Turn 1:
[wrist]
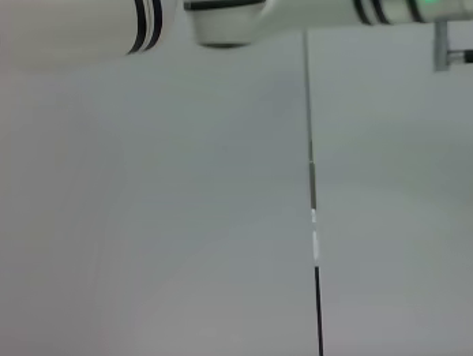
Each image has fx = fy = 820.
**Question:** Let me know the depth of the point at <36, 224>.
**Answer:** Close to 77.5 centimeters.

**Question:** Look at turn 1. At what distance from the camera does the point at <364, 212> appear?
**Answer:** About 76.6 centimeters from the camera.

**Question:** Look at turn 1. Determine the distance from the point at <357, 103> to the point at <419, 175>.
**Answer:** I'd say 8.9 centimeters.

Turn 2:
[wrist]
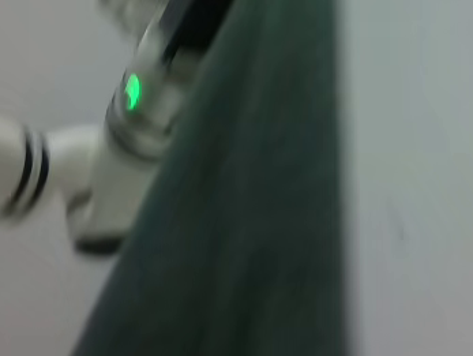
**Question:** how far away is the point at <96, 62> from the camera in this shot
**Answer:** I'd estimate 77.4 centimeters.

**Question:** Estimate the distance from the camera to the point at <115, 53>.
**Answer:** The depth is 77.8 centimeters.

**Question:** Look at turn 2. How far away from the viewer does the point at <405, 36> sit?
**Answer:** Maybe 83.2 centimeters.

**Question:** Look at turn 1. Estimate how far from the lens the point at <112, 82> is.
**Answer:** 75.9 centimeters or so.

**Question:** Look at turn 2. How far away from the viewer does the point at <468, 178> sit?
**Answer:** 83.8 centimeters, roughly.

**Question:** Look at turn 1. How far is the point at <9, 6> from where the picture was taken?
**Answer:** It's roughly 41.3 centimeters from the lens.

